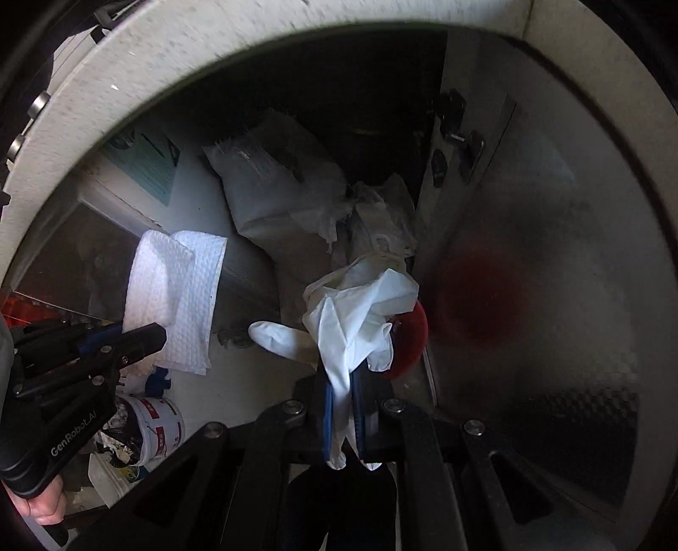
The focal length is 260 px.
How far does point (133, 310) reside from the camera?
11.4 centimetres

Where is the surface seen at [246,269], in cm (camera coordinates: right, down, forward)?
(-18.1, -3.6, 47.3)

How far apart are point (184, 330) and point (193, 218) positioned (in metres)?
0.236

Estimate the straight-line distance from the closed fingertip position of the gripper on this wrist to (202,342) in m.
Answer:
0.089

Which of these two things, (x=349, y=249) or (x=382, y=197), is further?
(x=349, y=249)

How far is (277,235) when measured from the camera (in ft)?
1.444

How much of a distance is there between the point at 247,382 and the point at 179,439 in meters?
0.428

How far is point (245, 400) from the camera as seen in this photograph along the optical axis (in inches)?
30.08

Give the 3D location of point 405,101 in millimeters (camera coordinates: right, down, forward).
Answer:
(93, -269, 290)

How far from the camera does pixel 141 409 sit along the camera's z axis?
0.645m

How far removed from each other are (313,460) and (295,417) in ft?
0.049

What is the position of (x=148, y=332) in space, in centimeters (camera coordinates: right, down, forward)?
(-10.6, 2.4, 11.1)

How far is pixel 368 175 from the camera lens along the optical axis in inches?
17.35

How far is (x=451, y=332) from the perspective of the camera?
421mm

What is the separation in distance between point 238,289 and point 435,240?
14.55 inches

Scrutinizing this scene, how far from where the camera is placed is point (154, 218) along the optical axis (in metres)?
0.229

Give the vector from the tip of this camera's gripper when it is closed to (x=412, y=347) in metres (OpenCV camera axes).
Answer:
(0.160, 0.095, 0.416)

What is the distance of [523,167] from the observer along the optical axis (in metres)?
0.131

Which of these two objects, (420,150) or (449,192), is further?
(420,150)

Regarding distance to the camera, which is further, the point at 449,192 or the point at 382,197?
the point at 382,197

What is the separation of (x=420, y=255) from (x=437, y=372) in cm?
30.5

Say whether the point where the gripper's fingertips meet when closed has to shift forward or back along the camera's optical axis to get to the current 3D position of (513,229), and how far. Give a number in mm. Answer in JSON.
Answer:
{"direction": "forward", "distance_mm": 44}

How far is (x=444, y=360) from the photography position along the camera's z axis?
0.505 metres

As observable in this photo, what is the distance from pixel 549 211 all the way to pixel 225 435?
201 millimetres

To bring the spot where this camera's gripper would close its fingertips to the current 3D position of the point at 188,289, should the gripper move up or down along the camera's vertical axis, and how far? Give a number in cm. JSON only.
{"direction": "up", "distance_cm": 3.6}

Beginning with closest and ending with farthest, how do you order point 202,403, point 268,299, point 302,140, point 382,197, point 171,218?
point 171,218 < point 302,140 < point 382,197 < point 268,299 < point 202,403

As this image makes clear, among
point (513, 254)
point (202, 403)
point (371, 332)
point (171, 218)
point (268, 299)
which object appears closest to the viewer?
point (371, 332)
